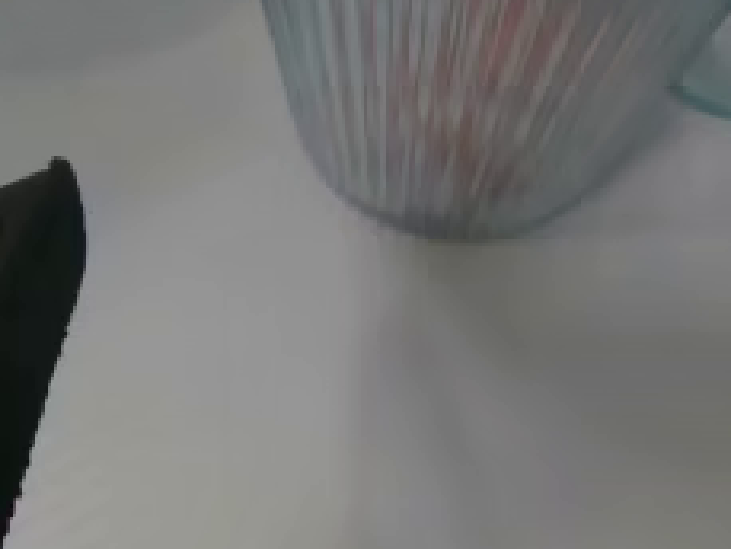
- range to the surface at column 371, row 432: 20.3 centimeters
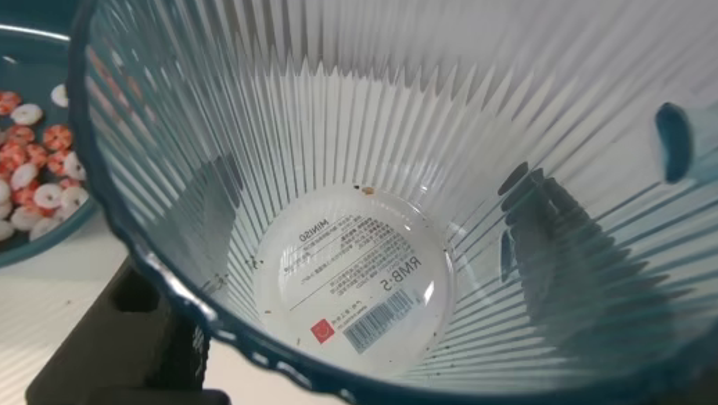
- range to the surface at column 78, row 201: 26.5 centimeters
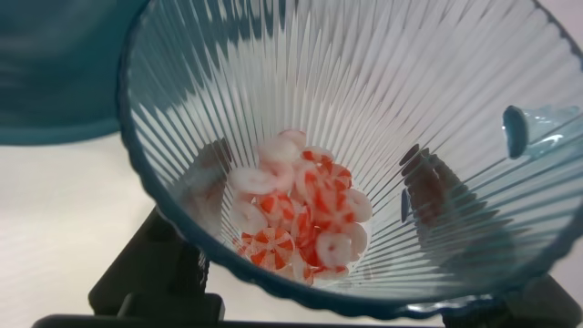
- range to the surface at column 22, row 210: 14.3 centimeters
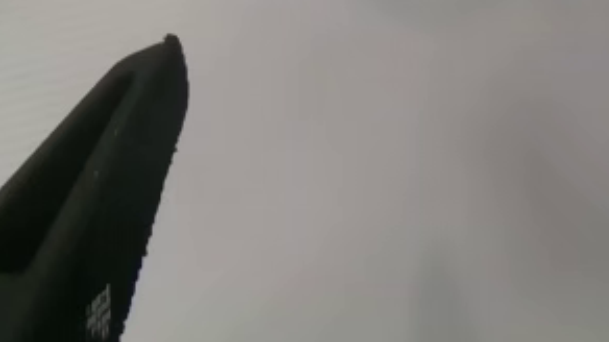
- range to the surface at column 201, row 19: 27.3 centimeters
